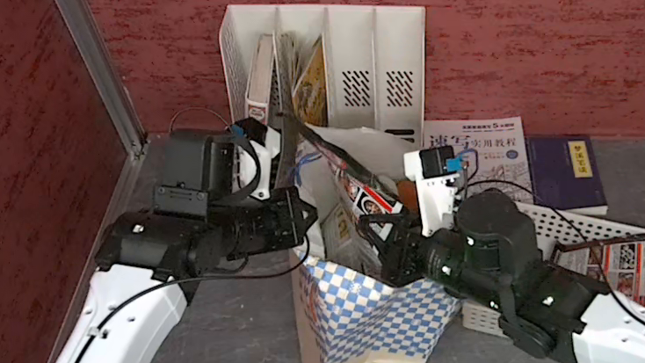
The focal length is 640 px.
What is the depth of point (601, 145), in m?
1.223
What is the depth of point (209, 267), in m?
0.558
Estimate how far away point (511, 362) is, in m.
0.944
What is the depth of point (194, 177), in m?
0.567
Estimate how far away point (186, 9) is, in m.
1.056
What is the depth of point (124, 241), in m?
0.521
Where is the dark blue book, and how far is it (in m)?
(564, 171), 1.206 m
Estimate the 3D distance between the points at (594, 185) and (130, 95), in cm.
87.6
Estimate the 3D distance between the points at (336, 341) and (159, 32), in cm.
66.1
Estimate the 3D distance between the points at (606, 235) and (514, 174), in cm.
21.5
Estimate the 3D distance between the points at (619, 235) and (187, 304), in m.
0.706
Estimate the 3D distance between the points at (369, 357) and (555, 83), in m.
0.624
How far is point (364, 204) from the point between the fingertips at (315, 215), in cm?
7.5
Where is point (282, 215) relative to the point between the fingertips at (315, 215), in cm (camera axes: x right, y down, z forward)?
-1.8, -0.3, -10.5
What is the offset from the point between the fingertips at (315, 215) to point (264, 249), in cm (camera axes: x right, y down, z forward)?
-4.0, 3.3, -9.5
